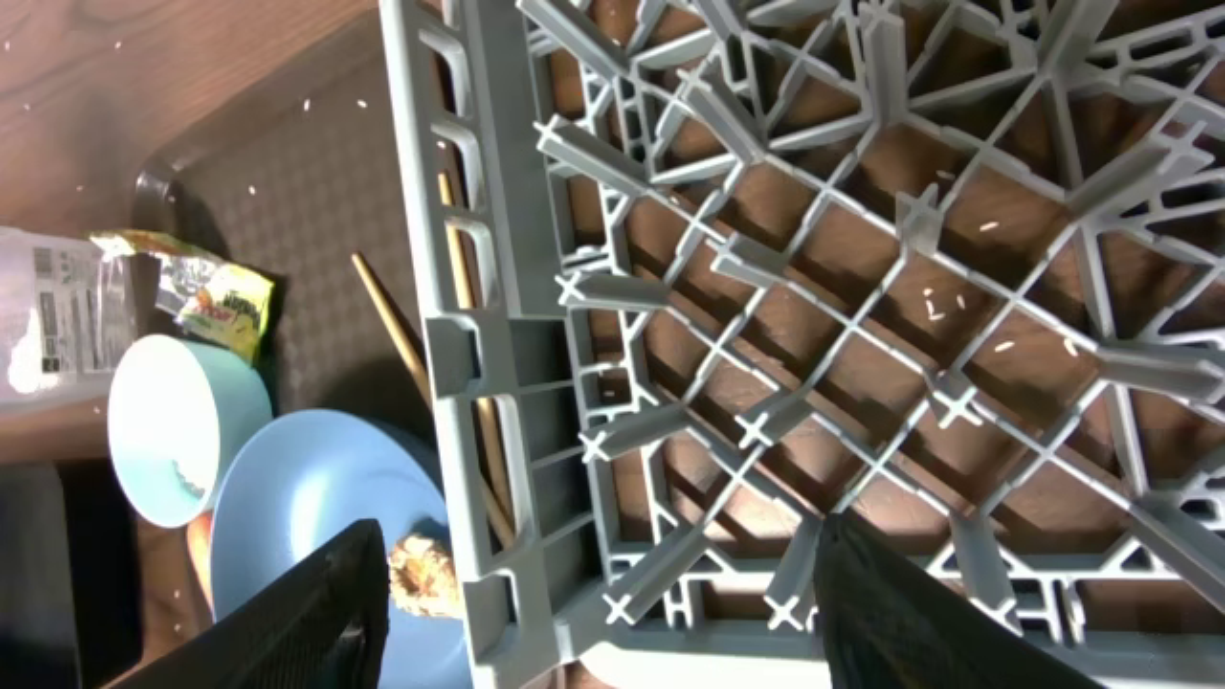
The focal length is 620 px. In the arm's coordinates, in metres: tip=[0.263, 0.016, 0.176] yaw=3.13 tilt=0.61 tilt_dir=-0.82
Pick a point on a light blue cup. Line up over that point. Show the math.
Light blue cup: at (188, 408)
Going straight down, the gripper lands at: (799, 425)
Offset right in the picture: about -0.401 m
Offset up in the picture: about -0.013 m (measured parallel to the ground, though from here the point appears above the landing spot)
Picture right, in the arm's axes = (cos(yaw), sin(yaw)) = (cos(3.13), sin(3.13)) = (-1.000, 0.012)
Picture up, in the arm's axes = (-sin(yaw), cos(yaw)) = (-0.012, -1.000)
Move = offset right * picture right + offset up * picture up = -0.401 * (-1.000, 0.012) + (-0.013) * (-0.012, -1.000) = (0.401, 0.008) m
Goal = tip + move = (0.263, 0.016) + (0.401, 0.008) = (0.664, 0.024) m
Length of the move = sqrt(0.401^2 + 0.008^2) = 0.401 m
Lined up before the move (within 0.02 m)? 0.401 >= 0.02, so no
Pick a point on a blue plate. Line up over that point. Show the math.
Blue plate: at (326, 471)
Going straight down, the gripper lands at: (799, 425)
Offset right in the picture: about -0.266 m
Offset up in the picture: about -0.042 m
Picture right, in the arm's axes = (cos(yaw), sin(yaw)) = (cos(3.13), sin(3.13)) = (-1.000, 0.012)
Picture up, in the arm's axes = (-sin(yaw), cos(yaw)) = (-0.012, -1.000)
Move = offset right * picture right + offset up * picture up = -0.266 * (-1.000, 0.012) + (-0.042) * (-0.012, -1.000) = (0.267, 0.039) m
Goal = tip + move = (0.263, 0.016) + (0.267, 0.039) = (0.530, 0.055) m
Length of the move = sqrt(0.267^2 + 0.039^2) = 0.270 m
Lined up before the move (within 0.02 m)? 0.270 >= 0.02, so no
